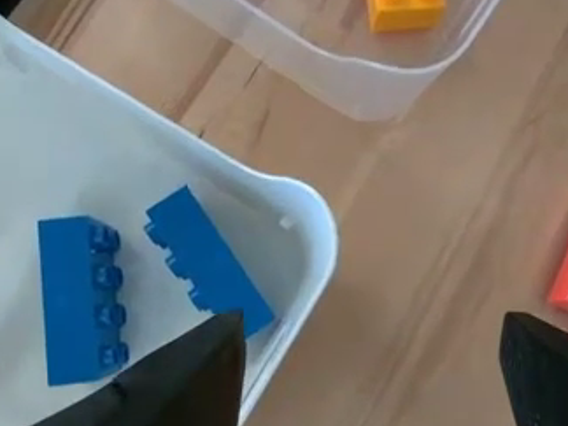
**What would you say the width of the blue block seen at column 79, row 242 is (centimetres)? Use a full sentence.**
Measured across, the blue block seen at column 79, row 242 comes to 2.8 cm.

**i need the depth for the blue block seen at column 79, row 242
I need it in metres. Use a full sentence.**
Relative to the camera, the blue block seen at column 79, row 242 sits at a depth of 0.221 m.

